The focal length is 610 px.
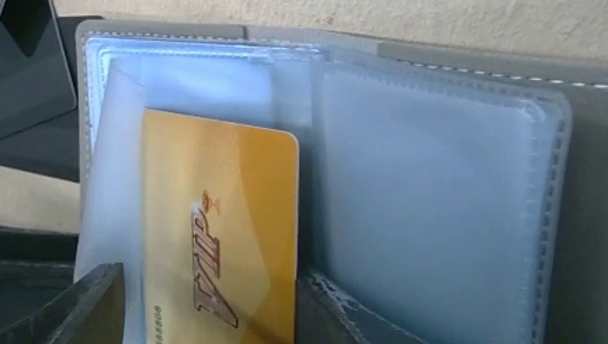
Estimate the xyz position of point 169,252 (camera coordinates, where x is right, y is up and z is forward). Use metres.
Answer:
(-0.033, -0.019, 0.144)

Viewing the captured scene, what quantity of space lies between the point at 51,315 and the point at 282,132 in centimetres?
5.4

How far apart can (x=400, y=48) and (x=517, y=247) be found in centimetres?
4.8

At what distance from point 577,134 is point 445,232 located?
2.9 centimetres

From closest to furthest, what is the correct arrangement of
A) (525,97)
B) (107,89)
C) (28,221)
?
1. (525,97)
2. (107,89)
3. (28,221)

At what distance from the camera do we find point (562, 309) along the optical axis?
0.120 m

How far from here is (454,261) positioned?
110mm

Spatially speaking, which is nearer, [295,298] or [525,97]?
[525,97]

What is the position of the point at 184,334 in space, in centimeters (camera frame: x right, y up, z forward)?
(-2.9, -4.0, 14.6)

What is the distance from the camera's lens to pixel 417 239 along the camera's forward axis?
0.372 ft

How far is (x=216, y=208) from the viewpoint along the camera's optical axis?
0.435ft

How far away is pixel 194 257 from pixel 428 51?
0.223 ft

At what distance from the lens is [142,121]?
0.470 feet

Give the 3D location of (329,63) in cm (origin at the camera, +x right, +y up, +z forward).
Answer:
(0.4, 2.1, 12.1)

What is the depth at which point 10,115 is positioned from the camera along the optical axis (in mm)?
205

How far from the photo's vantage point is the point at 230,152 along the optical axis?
0.128 meters

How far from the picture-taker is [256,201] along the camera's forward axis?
126mm

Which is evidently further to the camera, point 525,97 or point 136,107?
point 136,107

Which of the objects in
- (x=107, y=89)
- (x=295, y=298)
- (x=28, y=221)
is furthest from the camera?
(x=28, y=221)

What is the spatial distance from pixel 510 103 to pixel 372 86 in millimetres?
25

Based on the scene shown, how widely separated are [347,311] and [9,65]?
0.153 metres

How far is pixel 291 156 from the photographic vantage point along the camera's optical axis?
119mm

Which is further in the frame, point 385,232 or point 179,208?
point 179,208
